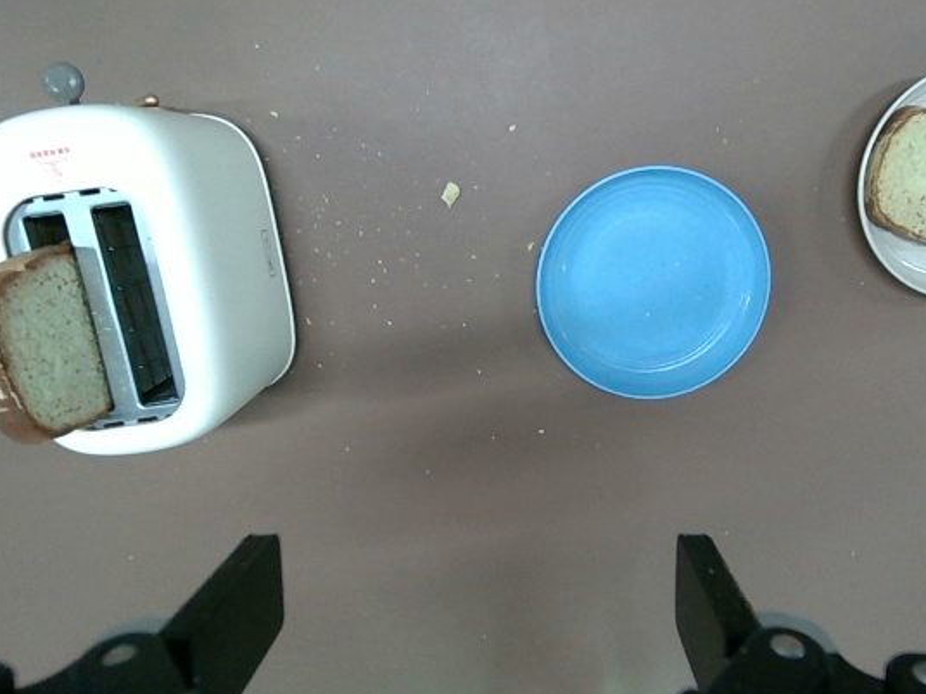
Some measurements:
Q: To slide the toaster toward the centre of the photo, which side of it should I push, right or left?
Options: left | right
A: left
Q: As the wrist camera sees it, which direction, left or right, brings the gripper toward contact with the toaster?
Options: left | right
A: left
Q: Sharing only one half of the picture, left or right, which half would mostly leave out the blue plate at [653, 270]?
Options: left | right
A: left
